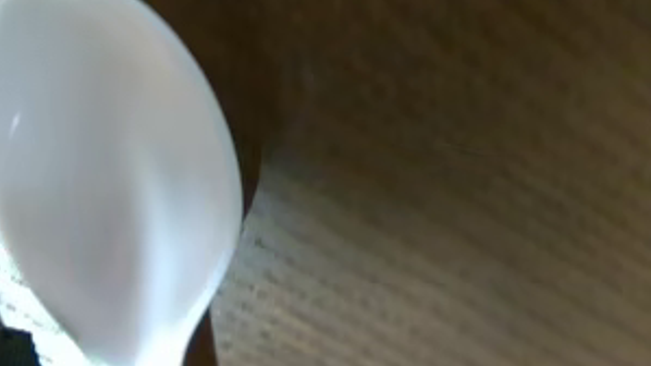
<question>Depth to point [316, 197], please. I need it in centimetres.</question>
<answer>10.3 centimetres</answer>
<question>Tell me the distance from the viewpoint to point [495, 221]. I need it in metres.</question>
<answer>0.105 metres</answer>
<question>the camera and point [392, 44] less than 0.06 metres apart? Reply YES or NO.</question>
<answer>NO</answer>
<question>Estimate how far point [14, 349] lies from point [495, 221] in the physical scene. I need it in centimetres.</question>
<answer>6.9 centimetres</answer>
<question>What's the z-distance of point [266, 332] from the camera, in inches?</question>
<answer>4.5 inches</answer>
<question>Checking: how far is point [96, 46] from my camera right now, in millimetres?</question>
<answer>82 millimetres</answer>
